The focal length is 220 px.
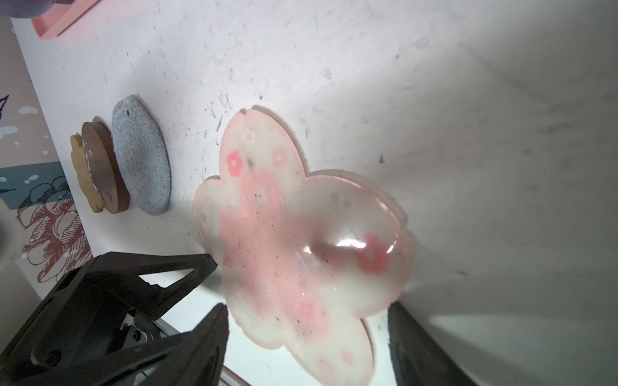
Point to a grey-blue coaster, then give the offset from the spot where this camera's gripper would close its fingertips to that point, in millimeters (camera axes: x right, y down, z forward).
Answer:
[142, 157], offset (-152, -79, 105)

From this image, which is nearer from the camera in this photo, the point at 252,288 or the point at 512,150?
the point at 512,150

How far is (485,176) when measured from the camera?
0.216 ft

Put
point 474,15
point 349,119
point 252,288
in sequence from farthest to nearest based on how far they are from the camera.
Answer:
point 252,288, point 349,119, point 474,15

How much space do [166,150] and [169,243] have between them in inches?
3.85

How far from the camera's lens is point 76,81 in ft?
0.92

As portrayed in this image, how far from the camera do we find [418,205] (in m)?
0.08

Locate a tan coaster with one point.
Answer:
[82,174]

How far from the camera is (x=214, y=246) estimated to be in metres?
0.17

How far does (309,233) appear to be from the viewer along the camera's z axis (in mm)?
112

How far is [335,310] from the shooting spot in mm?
112

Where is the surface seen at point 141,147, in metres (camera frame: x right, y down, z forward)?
(-0.150, -0.036, 0.195)

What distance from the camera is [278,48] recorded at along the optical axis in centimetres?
9.8

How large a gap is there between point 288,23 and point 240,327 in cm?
19.7

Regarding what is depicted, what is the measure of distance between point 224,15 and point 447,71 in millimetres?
109

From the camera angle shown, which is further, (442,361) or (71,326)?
(71,326)

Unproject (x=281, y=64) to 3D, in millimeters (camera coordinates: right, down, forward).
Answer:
(-12, -54, 99)

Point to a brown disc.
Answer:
(107, 174)

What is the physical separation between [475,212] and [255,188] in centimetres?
10.3

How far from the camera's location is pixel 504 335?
7.2 cm
